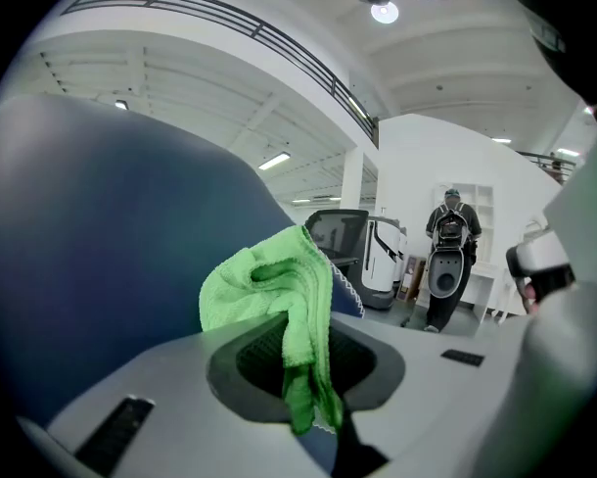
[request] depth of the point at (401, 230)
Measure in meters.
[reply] 2.095 meters.
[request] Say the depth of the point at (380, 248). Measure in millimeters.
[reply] Approximately 1564 millimeters.
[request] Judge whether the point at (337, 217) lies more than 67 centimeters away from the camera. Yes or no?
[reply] yes
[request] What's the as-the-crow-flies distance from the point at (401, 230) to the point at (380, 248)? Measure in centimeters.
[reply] ~92.6 centimeters
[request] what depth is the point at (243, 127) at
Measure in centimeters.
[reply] The depth is 239.3 centimeters.
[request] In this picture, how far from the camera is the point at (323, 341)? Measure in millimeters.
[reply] Estimated at 76 millimeters.
